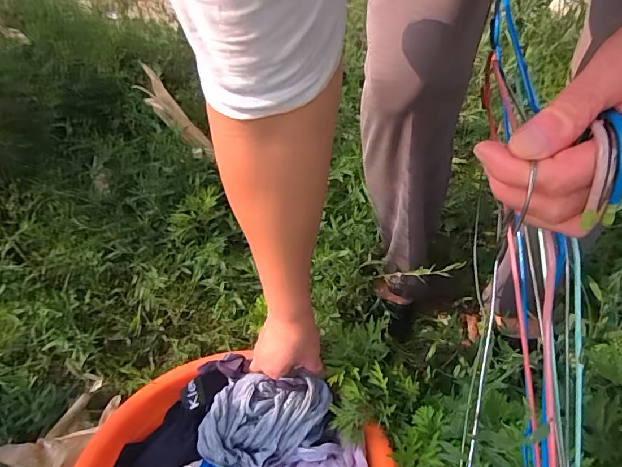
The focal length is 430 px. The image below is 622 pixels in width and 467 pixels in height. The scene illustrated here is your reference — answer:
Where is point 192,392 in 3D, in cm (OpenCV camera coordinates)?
(-13.6, 18.8, 50.2)

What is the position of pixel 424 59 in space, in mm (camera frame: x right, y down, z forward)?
(105, -154, 405)

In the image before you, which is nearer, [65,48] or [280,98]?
[280,98]

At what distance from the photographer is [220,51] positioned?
0.258 metres

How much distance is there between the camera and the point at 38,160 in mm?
859

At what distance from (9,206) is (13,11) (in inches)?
23.66

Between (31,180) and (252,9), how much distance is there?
0.732 meters

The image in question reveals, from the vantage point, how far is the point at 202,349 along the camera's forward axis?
681 millimetres

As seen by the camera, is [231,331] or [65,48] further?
[65,48]

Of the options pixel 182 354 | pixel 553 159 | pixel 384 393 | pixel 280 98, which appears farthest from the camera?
pixel 182 354

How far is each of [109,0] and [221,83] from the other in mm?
1089

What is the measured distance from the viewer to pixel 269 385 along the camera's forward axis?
484 mm

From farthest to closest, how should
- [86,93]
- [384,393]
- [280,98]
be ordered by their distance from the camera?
[86,93] > [384,393] > [280,98]

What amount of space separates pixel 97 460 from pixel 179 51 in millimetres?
871

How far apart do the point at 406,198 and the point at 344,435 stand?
0.289 meters

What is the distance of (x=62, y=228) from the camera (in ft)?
2.565

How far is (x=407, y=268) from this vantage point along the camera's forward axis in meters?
0.634

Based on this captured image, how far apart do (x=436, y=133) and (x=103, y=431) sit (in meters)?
0.503

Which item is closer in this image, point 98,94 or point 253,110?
point 253,110

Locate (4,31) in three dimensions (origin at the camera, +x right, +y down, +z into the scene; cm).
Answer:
(-63.4, -41.0, 104.6)

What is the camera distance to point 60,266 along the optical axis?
719mm

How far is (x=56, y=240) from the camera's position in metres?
0.778

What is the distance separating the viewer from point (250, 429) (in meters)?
0.469
